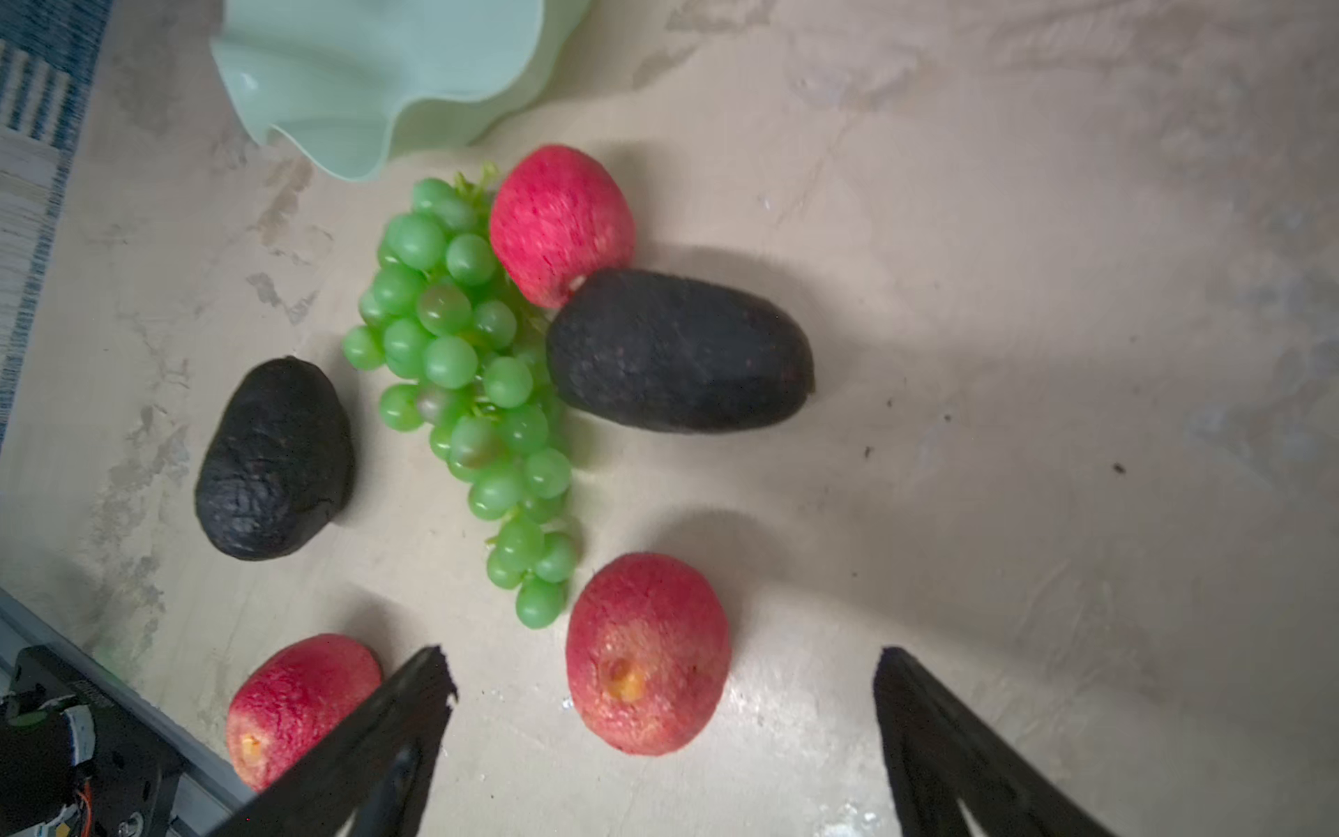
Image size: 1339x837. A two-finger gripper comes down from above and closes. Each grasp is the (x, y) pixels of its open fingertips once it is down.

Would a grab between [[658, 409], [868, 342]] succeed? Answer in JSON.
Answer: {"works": false, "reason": "finger_hits_object"}

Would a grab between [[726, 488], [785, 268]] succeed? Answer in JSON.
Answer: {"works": true}

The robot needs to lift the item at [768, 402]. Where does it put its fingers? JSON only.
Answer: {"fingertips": [[672, 466], [703, 262]]}

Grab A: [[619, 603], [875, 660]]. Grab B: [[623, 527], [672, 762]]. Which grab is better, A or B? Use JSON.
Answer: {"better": "B", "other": "finger_hits_object"}

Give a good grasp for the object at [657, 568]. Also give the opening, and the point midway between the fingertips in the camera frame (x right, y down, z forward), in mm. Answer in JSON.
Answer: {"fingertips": [[598, 541], [734, 748]], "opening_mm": 78, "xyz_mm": [-1, 74, 165]}

